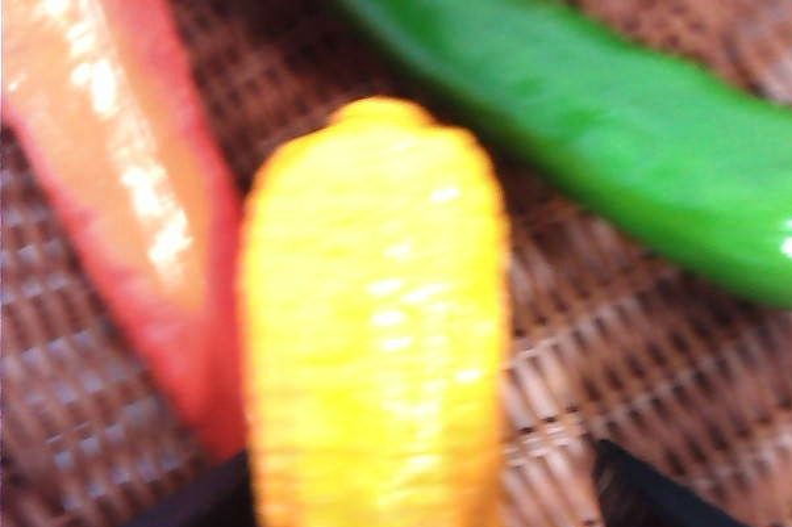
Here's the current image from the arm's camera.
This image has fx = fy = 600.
<question>Suppose the corn is pushed on its right side, camera view. Does it slide toward the long green pepper seen at 724,178?
A. yes B. no</question>
<answer>B.</answer>
<question>Would the corn have to shift left in the image to move horizontally toward the long green pepper seen at 724,178?
A. no B. yes</question>
<answer>A.</answer>
<question>Turn the image a quarter turn counterclockwise. Which of the long green pepper seen at 724,178 or the corn would then be further left?
A. the corn B. the long green pepper</question>
<answer>B.</answer>
<question>After exchanging the two side halves of this picture, would the right half contain the part of the brown wicker basket seen at 720,388?
A. no B. yes</question>
<answer>A.</answer>
